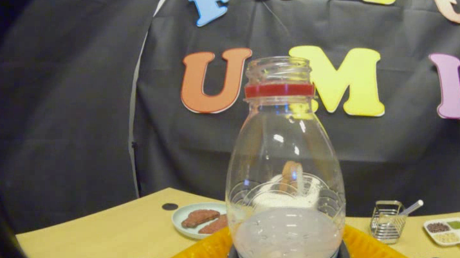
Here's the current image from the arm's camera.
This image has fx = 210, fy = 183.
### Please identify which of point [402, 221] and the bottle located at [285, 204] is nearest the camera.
the bottle located at [285, 204]

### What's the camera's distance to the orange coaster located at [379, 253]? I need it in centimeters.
about 6.9 cm

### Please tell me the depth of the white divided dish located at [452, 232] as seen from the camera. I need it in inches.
about 8.9 in

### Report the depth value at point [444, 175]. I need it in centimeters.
about 42.7 cm

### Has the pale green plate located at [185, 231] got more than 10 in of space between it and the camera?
yes

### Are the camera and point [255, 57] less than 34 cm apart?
no

